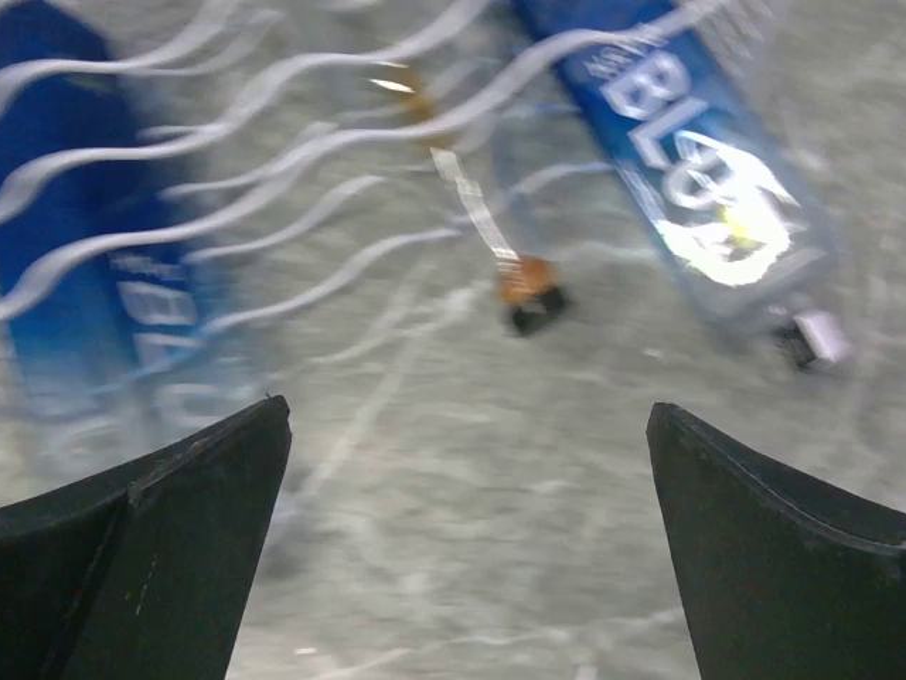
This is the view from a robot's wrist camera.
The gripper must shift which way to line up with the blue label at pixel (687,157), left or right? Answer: From what I can see, right.
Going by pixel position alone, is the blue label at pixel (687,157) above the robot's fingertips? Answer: Yes.
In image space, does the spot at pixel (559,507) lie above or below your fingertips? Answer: In the picture, the spot at pixel (559,507) is below the fingertips.
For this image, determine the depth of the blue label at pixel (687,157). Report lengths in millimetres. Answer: It's roughly 258 mm from the lens.
